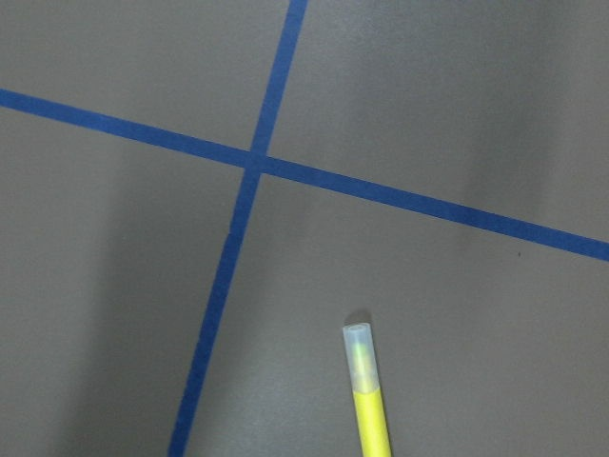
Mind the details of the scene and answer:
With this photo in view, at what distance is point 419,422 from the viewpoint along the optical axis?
0.847ft

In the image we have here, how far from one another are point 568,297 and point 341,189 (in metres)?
0.144

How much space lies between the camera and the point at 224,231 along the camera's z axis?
25.8 centimetres

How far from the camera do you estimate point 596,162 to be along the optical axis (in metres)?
0.248

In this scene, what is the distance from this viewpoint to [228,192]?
257mm

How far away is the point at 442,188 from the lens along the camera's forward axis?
0.252m

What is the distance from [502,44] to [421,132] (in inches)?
2.64

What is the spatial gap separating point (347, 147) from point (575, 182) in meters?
0.131

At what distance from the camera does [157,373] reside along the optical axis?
26.3cm

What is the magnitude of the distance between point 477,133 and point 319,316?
139 millimetres

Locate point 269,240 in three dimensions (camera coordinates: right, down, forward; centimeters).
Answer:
(-2.0, 0.8, 25.7)

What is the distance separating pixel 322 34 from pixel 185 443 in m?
0.254

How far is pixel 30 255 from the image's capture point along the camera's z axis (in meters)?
0.263

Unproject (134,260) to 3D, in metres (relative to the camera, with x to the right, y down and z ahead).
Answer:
(-0.101, 0.020, 0.261)

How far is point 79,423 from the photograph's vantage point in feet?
0.873

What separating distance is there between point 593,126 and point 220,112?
0.697ft

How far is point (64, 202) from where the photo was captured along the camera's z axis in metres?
0.261

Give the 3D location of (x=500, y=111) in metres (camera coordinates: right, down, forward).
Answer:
(0.111, -0.065, 0.249)
